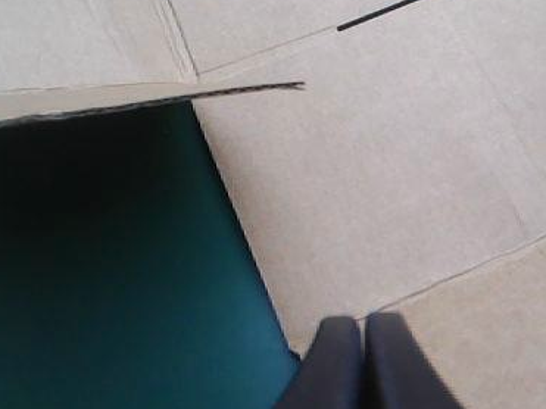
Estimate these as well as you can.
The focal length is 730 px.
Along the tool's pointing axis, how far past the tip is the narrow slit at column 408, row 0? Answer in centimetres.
17.4 cm.
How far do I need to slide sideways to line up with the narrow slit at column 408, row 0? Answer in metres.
0.020 m to the right.
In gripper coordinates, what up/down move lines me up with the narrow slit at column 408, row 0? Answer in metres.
0.038 m up.
